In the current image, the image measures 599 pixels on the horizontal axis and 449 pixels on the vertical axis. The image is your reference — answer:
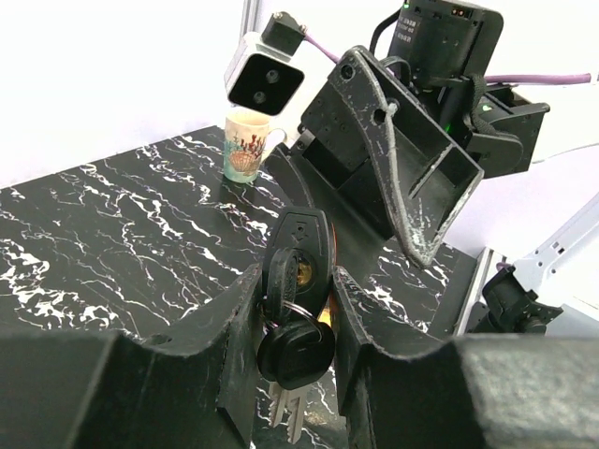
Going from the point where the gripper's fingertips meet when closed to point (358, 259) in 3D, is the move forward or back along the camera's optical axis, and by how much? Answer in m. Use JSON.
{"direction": "forward", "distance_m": 0.073}

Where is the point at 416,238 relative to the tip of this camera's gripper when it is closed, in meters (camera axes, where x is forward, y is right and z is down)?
(0.012, 0.053, -0.015)

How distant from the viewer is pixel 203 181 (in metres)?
0.767

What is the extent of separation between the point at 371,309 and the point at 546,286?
0.462m

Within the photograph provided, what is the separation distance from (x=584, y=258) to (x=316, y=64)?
661 millimetres

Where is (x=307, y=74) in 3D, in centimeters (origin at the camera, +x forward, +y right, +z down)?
(86.6, 1.6, -36.6)

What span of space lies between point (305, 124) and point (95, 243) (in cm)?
46.5

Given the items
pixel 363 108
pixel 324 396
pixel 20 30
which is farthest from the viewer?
pixel 20 30

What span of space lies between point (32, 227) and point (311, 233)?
1.962 ft

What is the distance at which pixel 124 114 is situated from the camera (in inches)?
29.06

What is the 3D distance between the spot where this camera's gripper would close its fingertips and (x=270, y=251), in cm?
2.2

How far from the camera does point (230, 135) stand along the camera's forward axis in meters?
0.730

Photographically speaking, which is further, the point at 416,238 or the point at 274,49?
the point at 274,49

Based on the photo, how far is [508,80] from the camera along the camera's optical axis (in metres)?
0.292

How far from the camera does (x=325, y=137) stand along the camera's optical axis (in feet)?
0.776

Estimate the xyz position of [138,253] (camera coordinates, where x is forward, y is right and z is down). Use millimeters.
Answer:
(566, -254, 41)

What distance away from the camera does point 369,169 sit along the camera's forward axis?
234 millimetres

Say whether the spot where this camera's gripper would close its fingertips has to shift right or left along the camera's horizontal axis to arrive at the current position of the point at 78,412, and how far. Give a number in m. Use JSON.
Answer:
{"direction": "left", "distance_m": 0.016}

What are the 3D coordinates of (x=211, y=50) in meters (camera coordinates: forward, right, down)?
(0.846, -0.210, -0.413)

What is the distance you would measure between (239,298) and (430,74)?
0.744 feet

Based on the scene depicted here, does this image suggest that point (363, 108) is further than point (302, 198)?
No

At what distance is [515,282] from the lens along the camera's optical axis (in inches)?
19.24

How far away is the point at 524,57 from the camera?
0.643 m

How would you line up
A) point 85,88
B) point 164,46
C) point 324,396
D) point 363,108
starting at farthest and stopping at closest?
point 164,46
point 85,88
point 324,396
point 363,108

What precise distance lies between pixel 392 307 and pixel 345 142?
17.18 inches

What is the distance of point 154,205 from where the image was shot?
0.667 m

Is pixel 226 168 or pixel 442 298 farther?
pixel 226 168
